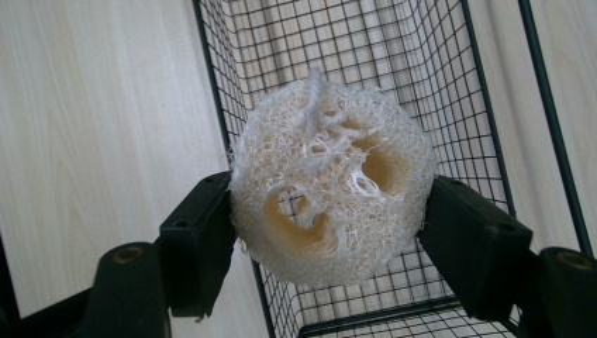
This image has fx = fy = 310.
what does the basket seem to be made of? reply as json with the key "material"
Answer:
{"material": "metal wire"}
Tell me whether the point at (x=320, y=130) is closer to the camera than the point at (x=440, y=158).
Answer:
Yes.
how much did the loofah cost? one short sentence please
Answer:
i can't tell its price from a photo.
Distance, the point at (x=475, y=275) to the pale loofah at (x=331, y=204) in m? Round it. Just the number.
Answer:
0.04
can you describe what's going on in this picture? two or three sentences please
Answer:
a dark gripper has a pale, fibrous loofah between its two fingers, with the hollow holes in its end facing the camera. below it is a dark wire basket sitting on a light wood-look surface.
